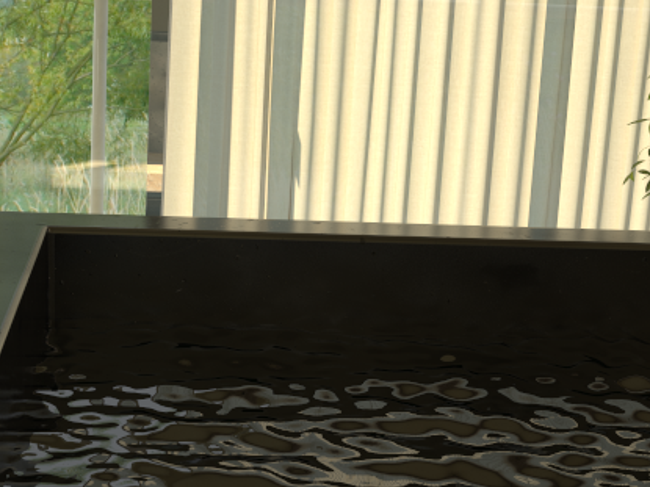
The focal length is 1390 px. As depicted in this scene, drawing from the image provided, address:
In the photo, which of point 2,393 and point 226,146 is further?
point 226,146

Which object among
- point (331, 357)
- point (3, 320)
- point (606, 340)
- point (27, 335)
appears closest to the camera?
point (3, 320)

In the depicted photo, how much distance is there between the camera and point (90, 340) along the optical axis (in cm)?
150

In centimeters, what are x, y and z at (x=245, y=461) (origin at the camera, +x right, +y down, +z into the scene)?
(-7, 18, 115)

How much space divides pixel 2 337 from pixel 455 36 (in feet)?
9.24

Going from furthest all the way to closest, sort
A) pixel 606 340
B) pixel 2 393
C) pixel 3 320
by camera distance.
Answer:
1. pixel 606 340
2. pixel 3 320
3. pixel 2 393

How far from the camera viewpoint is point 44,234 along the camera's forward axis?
1.49 m

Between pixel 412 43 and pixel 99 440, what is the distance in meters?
2.70

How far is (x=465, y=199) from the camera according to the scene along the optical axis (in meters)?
3.84

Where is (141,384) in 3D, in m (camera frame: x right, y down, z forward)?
(-0.18, 0.14, 1.35)

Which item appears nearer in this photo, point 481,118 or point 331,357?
point 331,357

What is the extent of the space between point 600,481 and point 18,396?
0.49 meters

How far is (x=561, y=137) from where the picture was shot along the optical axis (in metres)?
3.83

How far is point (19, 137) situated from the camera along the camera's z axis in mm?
3854

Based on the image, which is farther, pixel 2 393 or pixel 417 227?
pixel 417 227

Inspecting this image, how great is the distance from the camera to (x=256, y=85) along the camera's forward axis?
12.2 feet

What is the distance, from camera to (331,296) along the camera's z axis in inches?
62.4

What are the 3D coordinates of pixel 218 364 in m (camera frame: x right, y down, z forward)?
(-0.11, 0.13, 1.44)

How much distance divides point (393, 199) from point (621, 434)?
2541 mm

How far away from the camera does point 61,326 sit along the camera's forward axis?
61.0 inches

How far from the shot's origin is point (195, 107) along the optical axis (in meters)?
3.70

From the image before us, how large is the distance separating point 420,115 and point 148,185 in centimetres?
79

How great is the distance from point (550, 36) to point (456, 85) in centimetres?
29
